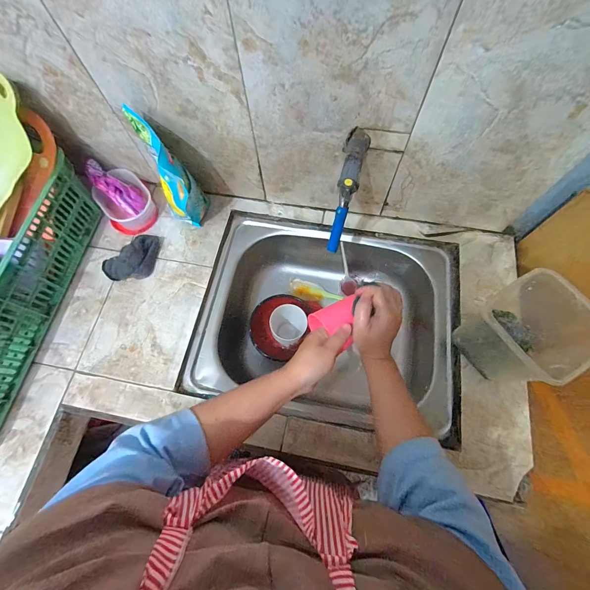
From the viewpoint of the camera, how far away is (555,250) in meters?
0.540

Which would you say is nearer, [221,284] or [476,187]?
[476,187]

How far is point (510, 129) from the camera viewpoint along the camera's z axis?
1.350 ft

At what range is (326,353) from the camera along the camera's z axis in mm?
399

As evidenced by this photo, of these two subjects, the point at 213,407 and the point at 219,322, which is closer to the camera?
the point at 213,407

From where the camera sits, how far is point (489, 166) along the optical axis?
472 mm

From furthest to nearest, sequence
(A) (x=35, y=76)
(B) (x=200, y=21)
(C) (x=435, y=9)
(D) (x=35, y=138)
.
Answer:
(D) (x=35, y=138), (A) (x=35, y=76), (B) (x=200, y=21), (C) (x=435, y=9)

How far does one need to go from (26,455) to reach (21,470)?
2.5 cm

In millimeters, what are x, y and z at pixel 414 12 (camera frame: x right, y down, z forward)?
(127, -301, 316)

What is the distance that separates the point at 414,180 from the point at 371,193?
81 mm

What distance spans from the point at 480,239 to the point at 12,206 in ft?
2.956

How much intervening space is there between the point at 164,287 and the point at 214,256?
0.388 feet

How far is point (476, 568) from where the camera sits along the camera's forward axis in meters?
0.252

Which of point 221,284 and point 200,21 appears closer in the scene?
point 200,21

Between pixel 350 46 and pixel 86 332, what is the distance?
25.04 inches

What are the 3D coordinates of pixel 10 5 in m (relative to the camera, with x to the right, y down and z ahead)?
(-0.371, -0.379, 0.388)

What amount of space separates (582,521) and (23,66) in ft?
4.337

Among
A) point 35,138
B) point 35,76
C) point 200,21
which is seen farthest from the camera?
point 35,138

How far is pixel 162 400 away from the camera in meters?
0.525

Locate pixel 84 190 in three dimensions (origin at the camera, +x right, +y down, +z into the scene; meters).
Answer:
(-0.432, -0.214, 0.611)

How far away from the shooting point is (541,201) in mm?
547

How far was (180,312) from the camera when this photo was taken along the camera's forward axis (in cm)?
58.5

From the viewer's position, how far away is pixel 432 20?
0.319m
